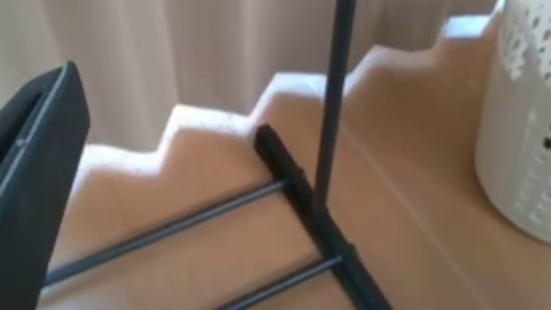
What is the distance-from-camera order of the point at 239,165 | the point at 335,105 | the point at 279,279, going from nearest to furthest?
the point at 335,105 < the point at 279,279 < the point at 239,165

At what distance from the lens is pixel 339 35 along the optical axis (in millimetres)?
754

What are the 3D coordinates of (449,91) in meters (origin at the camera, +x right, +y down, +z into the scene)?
(0.349, -0.130, 1.300)

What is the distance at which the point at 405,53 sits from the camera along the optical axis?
1.37 m

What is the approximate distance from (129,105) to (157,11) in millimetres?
157

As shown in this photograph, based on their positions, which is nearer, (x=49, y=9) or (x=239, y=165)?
(x=49, y=9)

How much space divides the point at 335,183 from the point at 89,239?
0.42 m

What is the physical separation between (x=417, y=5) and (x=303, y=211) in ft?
1.50

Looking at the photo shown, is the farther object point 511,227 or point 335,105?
point 511,227

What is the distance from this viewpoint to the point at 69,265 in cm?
102.1

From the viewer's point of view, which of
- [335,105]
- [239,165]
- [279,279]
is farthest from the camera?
[239,165]

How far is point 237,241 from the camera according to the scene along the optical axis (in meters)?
1.08

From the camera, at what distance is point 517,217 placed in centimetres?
106.8

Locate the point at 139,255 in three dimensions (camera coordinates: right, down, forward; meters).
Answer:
(-0.217, 0.158, 1.059)

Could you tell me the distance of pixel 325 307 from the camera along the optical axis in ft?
3.30

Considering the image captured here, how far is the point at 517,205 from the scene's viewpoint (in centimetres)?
104.8

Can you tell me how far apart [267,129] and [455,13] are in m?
0.49

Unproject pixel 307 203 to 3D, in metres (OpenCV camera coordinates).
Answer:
(0.052, 0.077, 1.076)

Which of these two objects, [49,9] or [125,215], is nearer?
[49,9]

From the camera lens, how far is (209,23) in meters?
1.03

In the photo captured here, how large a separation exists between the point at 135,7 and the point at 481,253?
2.187 ft

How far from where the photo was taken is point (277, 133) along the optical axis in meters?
1.22

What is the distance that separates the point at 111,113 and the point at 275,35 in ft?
1.06
